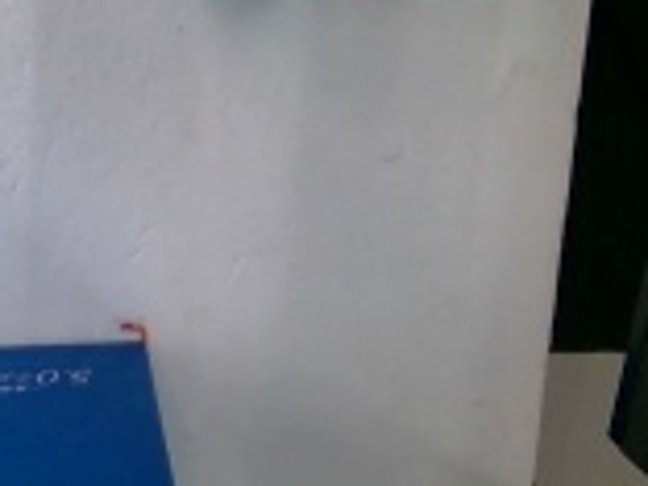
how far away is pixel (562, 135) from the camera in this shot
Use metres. Around 0.322 m
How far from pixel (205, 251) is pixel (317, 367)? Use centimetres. Around 5.8 cm
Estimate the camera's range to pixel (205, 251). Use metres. Around 0.298 m
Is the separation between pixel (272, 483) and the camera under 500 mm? Yep
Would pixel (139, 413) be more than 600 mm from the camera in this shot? Nope
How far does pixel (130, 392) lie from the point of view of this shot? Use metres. Around 0.260 m
